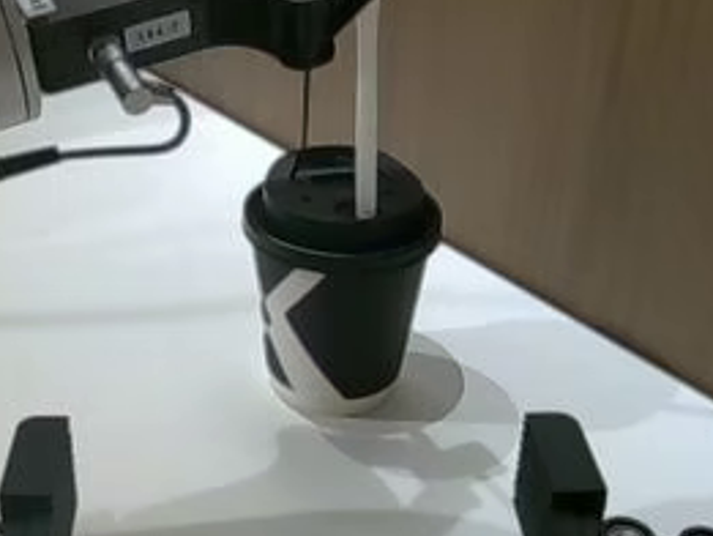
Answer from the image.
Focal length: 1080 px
the spot at <449, 433> depth value (cm): 50.9
the spot at <413, 447> distance from lens (cm): 49.7
closer: the spot at <28, 348> or the spot at <244, 482>: spot at <244, 482>
camera depth of the spot at <687, 4> (cm): 48.9
the spot at <304, 496> distance to camera (cm): 46.6
depth of the spot at <520, 365> (cm): 55.7
